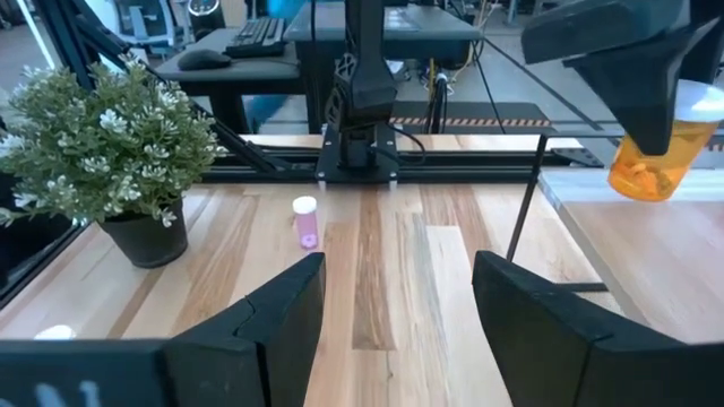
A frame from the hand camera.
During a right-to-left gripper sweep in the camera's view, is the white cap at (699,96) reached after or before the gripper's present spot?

before

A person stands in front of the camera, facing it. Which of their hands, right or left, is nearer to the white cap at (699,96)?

left

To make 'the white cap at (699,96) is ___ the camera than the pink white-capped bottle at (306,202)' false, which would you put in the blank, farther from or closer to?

farther from

